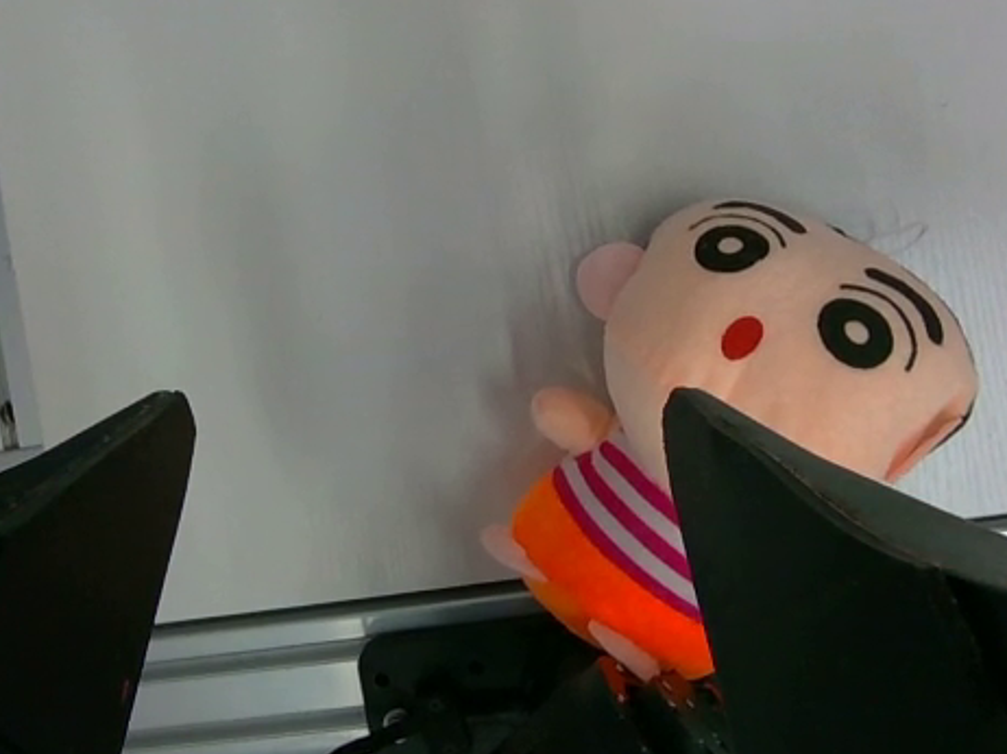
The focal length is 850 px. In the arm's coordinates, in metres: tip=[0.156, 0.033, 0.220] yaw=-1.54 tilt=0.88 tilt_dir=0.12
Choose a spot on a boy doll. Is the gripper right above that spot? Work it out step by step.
Boy doll: at (779, 327)
Where the gripper would land: (485, 351)
Error right in the image ≈ 0.093 m
Error up in the image ≈ 0.012 m
Image right, in the arm's axes = (cos(yaw), sin(yaw)) = (cos(-1.54), sin(-1.54)) = (0.031, -1.000)
Image up, in the arm's axes = (-sin(yaw), cos(yaw)) = (1.000, 0.031)
Move = error right × image right + error up × image up = 0.093 × (0.031, -1.000) + 0.012 × (1.000, 0.031) = (0.015, -0.093) m
Target = tip + move = (0.156, 0.033) + (0.015, -0.093) = (0.171, -0.060) m
Length of the move = √(0.015² + (-0.093)²) = 0.094 m
Lined up (within 0.02 m)? 0.094 ≥ 0.02, so no
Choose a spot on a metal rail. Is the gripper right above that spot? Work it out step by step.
Metal rail: at (258, 641)
Where the gripper would land: (485, 351)
Error right in the image ≈ -0.101 m
Error up in the image ≈ -0.127 m
Image right, in the arm's axes = (cos(yaw), sin(yaw)) = (cos(-1.54), sin(-1.54)) = (0.031, -1.000)
Image up, in the arm's axes = (-sin(yaw), cos(yaw)) = (1.000, 0.031)
Move = error right × image right + error up × image up = -0.101 × (0.031, -1.000) + (-0.127) × (1.000, 0.031) = (-0.130, 0.097) m
Target = tip + move = (0.156, 0.033) + (-0.130, 0.097) = (0.026, 0.130) m
Length of the move = √((-0.130)² + 0.097²) = 0.162 m
Lined up (within 0.02 m)? 0.162 ≥ 0.02, so no
